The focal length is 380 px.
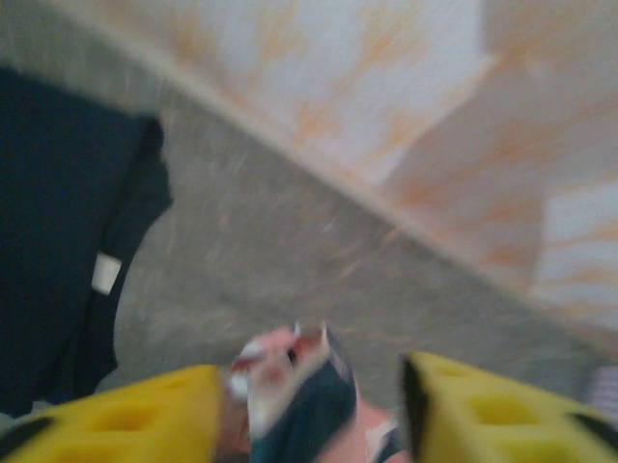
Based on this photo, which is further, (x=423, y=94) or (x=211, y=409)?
(x=423, y=94)

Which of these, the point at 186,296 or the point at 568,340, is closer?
the point at 186,296

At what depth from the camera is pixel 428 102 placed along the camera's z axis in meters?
0.31

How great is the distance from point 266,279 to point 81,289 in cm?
15.3

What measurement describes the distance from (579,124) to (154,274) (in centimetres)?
35.3

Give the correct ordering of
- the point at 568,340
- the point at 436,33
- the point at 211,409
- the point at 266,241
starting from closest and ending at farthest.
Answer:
1. the point at 211,409
2. the point at 436,33
3. the point at 266,241
4. the point at 568,340

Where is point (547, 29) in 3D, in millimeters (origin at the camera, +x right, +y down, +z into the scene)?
(150, -125, 232)

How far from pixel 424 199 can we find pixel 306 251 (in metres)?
0.15

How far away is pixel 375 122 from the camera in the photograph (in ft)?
1.16

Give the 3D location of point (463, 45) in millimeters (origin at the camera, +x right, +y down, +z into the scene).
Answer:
(111, -129, 261)

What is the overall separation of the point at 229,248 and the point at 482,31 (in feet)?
0.86

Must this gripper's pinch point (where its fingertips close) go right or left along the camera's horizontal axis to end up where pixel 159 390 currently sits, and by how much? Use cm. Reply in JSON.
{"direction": "left", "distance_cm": 3.0}

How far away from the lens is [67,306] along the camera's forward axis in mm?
273

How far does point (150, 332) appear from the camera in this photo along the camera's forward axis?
311mm

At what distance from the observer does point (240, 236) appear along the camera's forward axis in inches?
14.25

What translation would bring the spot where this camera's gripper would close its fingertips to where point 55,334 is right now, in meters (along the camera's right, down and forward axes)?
(-0.177, 0.037, 0.172)

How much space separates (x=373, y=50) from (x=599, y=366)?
0.55 m

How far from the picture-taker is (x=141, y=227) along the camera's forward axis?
0.32 metres

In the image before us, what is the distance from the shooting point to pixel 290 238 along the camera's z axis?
38.2cm

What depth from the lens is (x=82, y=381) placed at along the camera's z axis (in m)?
0.28

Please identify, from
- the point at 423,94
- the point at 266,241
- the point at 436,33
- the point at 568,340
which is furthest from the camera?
the point at 568,340

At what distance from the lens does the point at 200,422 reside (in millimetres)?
80

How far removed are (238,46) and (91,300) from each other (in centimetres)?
24.8

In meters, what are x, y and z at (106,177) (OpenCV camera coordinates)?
(-0.156, -0.043, 0.297)

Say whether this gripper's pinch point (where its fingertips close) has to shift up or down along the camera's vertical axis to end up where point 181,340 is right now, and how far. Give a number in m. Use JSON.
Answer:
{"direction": "down", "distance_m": 0.057}

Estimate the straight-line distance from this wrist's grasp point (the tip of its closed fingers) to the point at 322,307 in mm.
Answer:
289

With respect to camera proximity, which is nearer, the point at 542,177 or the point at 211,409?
the point at 211,409
